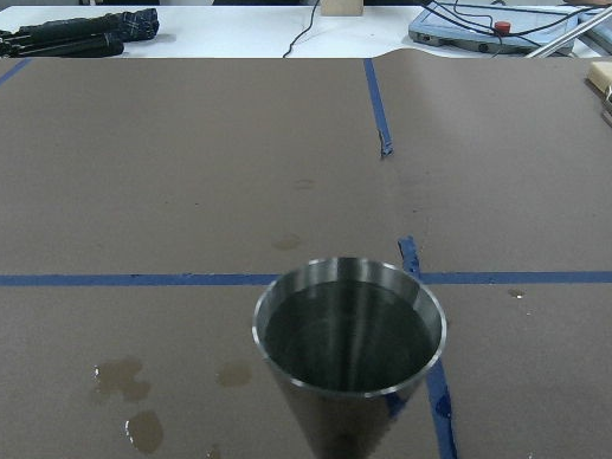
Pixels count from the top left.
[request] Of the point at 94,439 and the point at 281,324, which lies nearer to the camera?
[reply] point at 281,324
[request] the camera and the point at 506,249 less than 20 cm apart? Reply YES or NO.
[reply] NO
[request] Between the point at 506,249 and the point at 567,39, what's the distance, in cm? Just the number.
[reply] 72.0
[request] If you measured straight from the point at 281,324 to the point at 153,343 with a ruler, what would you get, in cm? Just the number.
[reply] 15.9
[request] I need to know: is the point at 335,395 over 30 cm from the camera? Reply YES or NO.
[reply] NO
